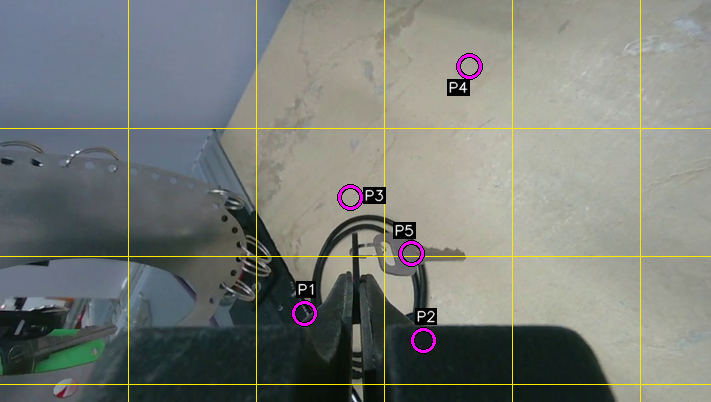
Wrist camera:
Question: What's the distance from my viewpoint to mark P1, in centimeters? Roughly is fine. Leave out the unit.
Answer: 43

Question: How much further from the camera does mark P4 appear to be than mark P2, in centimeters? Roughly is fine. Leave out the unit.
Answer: 31

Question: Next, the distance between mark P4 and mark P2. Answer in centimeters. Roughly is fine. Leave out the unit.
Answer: 35

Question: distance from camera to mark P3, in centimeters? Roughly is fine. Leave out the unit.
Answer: 42

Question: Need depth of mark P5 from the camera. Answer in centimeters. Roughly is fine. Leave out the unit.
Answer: 34

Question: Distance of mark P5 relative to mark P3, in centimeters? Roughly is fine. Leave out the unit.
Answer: 11

